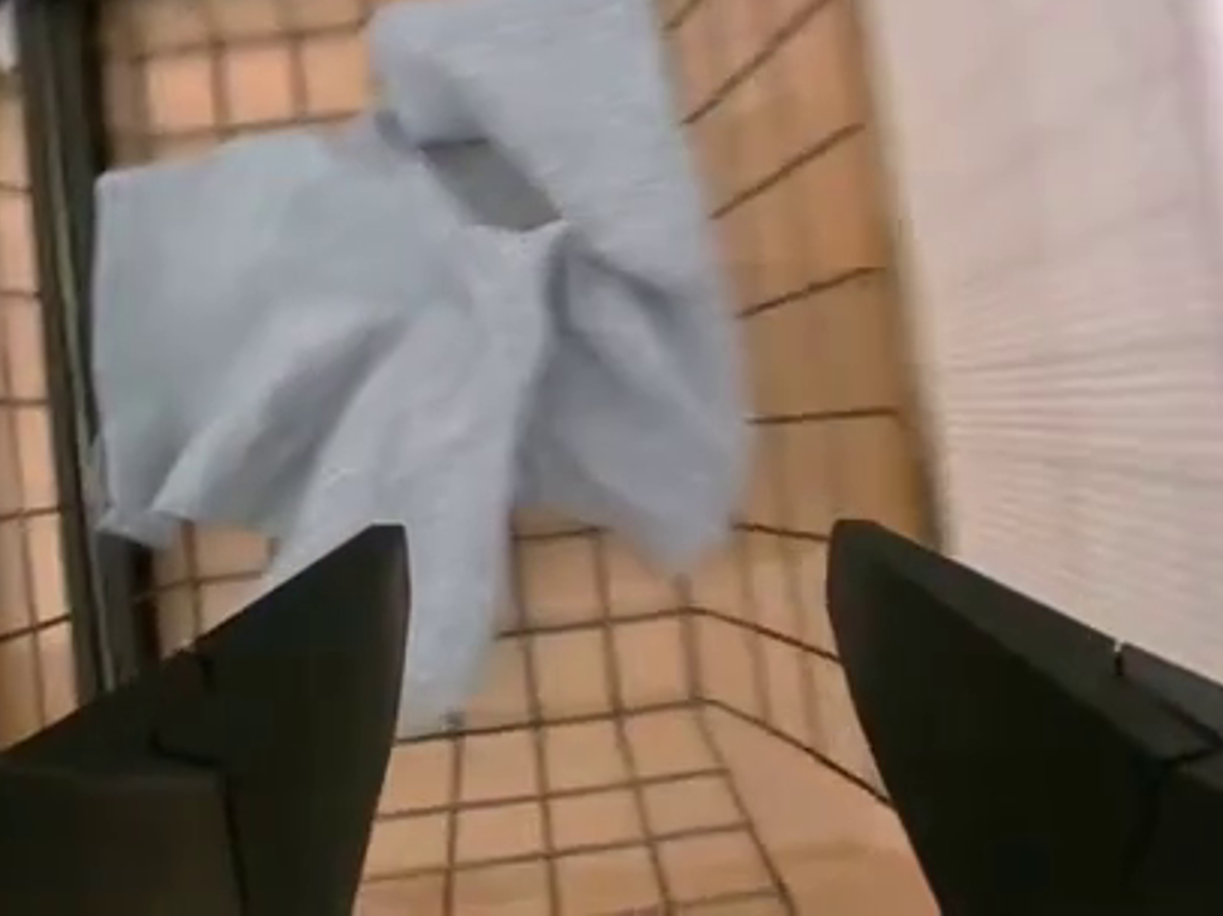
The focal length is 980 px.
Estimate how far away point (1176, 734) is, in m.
0.061
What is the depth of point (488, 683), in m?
0.311
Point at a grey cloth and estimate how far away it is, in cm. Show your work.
Pixel: (425, 313)
Edge pixels: (97, 438), (728, 286)
Apparent size = sqrt((728 - 97)^2 + (438 - 286)^2) = 649 px
True size ≈ 18.7 cm
Distance from the camera = focal length * true size / apparent size = 980 * 18.7 / 649 = 28.2 cm
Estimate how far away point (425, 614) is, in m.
0.266
